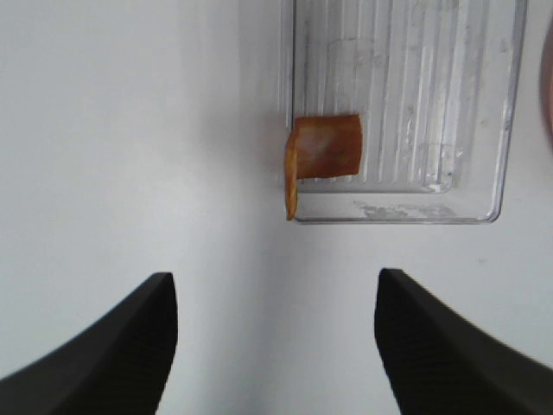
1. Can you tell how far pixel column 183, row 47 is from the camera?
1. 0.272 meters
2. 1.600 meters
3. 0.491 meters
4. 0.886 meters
1.
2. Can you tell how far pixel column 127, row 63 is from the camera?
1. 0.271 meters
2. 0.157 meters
1.
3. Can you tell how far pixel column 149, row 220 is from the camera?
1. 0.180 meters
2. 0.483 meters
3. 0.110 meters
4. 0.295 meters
4.
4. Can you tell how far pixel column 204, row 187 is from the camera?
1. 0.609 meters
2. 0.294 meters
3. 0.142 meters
2.
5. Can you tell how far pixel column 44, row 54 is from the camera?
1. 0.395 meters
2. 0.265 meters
2.
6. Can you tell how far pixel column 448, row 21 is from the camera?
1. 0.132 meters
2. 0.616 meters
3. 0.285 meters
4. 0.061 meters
3.
